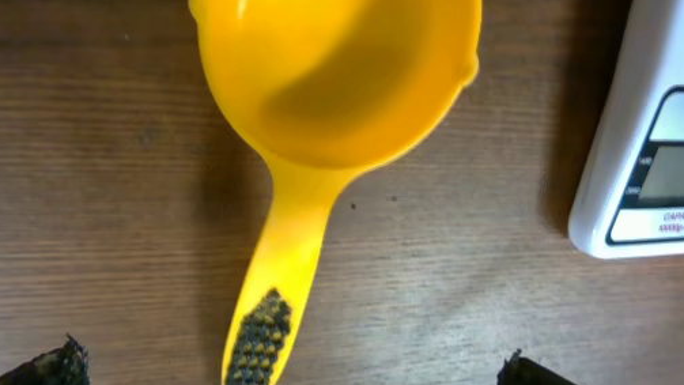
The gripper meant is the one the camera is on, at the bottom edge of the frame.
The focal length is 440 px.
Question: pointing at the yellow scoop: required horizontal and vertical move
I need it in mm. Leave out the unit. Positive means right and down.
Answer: [12, -59]

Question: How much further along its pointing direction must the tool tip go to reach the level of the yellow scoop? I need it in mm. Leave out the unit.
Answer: 64

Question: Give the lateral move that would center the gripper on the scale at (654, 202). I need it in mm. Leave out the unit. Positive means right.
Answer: 125

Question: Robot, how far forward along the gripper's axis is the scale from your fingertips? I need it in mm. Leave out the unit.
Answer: 70

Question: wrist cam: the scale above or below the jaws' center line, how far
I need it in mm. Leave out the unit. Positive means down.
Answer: -11

